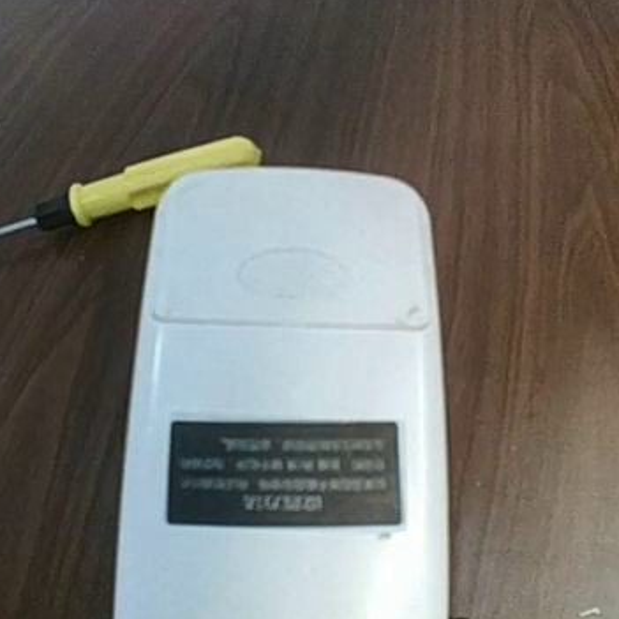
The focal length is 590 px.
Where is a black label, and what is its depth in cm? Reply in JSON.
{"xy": [237, 473], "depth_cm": 9.0}
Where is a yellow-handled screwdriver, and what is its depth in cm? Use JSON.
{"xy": [138, 187], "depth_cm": 23.5}
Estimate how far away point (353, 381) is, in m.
0.095
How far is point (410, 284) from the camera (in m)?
0.102
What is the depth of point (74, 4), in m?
0.406
